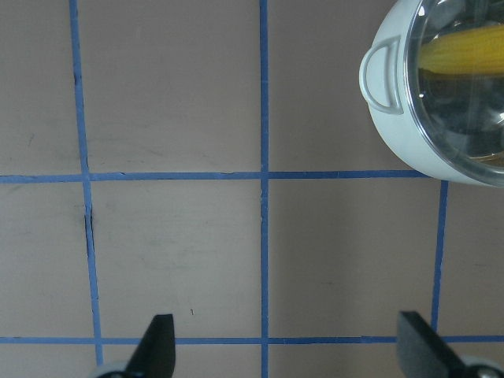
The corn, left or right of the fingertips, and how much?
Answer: My estimate is 21.4cm right.
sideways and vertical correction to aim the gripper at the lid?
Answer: Go 19.6cm right and 17.0cm up.
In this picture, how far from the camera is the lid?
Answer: It's roughly 38.0cm from the lens.
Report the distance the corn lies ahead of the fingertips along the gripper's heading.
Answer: 23.3cm in the pointing direction.
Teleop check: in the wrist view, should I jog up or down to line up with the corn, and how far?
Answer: Around 17.7cm up, I think.
